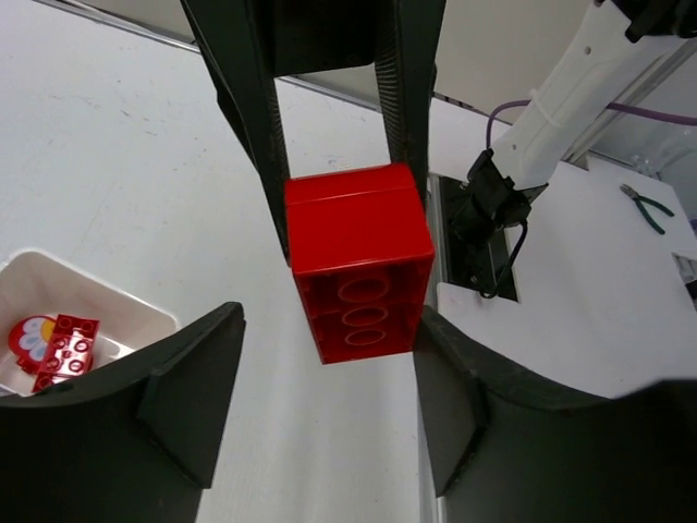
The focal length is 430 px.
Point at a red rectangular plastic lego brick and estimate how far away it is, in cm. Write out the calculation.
Position in the image: (358, 263)
Endpoints: (293, 274), (434, 252)
Span in the image = sqrt((434 - 293)**2 + (274 - 252)**2) = 143 px
Physical span ~ 3.2 cm
Distance from the camera = focal length * physical span / span in the image = 430 * 3.2 / 143 = 9.6 cm
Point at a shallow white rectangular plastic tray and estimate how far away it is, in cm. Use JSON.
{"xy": [125, 311], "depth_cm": 36.1}
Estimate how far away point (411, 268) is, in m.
0.103
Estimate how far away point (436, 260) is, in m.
0.595
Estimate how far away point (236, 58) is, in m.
0.103
